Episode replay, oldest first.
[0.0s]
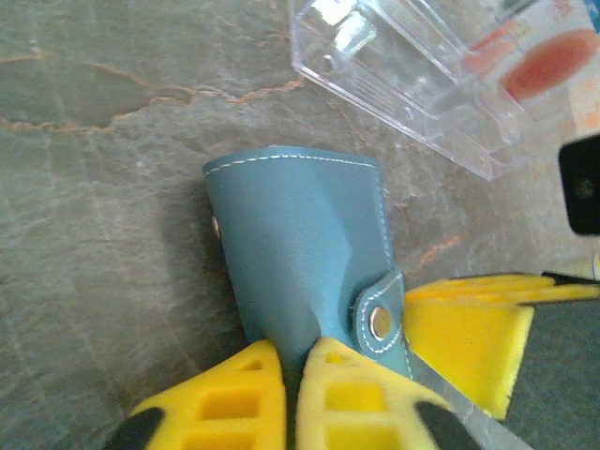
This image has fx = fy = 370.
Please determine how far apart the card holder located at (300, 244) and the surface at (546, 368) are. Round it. about 3 inches
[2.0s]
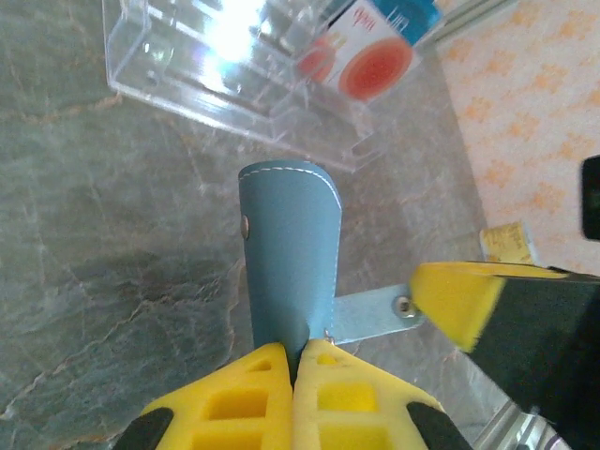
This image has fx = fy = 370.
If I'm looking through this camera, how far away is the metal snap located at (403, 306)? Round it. about 7 inches
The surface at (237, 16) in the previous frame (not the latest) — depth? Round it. about 5 inches
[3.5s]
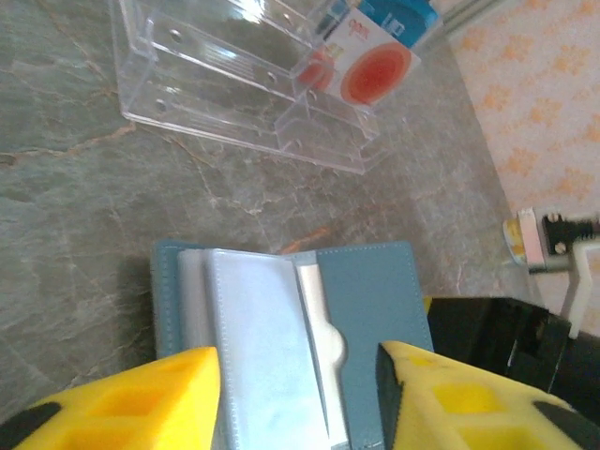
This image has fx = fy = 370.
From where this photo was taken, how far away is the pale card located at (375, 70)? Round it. about 10 inches
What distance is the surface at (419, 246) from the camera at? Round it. about 13 inches
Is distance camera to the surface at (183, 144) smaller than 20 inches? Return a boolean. true
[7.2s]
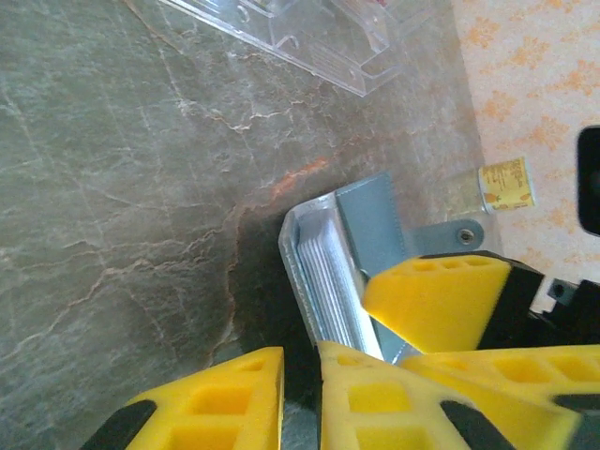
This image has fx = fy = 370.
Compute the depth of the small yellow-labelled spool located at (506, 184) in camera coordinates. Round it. about 20 inches
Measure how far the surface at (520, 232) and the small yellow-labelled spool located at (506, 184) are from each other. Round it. about 6 inches
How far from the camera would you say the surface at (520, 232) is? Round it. about 25 inches
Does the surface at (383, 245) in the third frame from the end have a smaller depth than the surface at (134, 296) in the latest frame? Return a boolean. false
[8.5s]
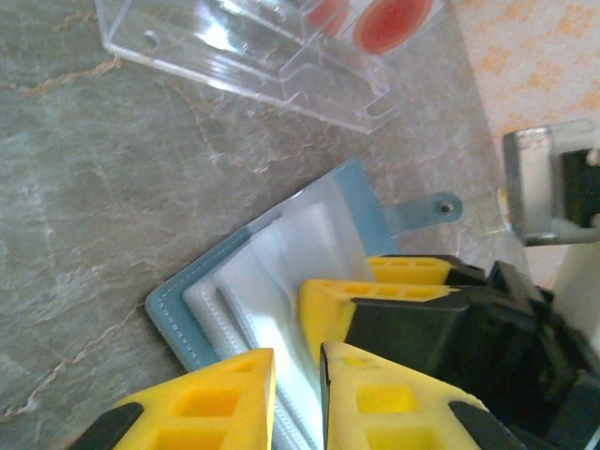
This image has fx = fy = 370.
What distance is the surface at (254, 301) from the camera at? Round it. about 6 inches
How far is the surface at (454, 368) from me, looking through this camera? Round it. about 5 inches
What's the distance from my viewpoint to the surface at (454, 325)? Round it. about 5 inches
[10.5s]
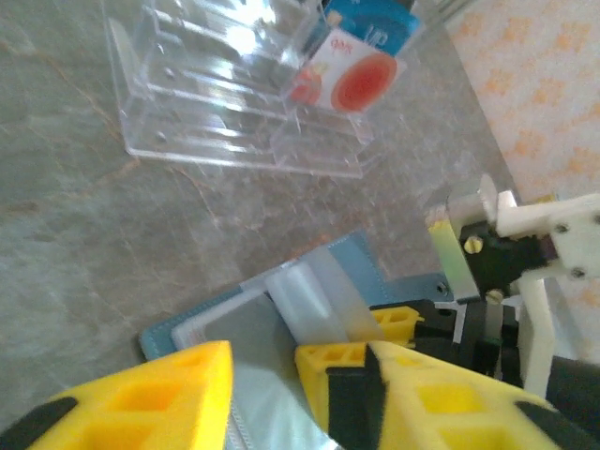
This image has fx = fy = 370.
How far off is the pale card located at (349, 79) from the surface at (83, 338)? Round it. about 9 inches
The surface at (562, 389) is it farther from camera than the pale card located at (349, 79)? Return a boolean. false
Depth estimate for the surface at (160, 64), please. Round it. about 8 inches
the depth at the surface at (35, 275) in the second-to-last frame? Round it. about 4 inches
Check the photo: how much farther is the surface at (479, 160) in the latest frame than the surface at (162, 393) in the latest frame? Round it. about 19 inches
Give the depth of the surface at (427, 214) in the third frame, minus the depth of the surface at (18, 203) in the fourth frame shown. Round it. 12 inches
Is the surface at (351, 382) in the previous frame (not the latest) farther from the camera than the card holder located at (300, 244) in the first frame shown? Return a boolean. false
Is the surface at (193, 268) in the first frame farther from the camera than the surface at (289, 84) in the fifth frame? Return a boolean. false
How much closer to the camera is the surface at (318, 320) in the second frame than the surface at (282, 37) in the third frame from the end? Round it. 3 inches
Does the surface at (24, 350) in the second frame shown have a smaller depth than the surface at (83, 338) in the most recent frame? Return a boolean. true
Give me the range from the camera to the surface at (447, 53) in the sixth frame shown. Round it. about 26 inches
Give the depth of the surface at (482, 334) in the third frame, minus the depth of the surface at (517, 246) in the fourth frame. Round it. -17 inches
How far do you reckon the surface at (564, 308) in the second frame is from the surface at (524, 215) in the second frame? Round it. about 24 inches
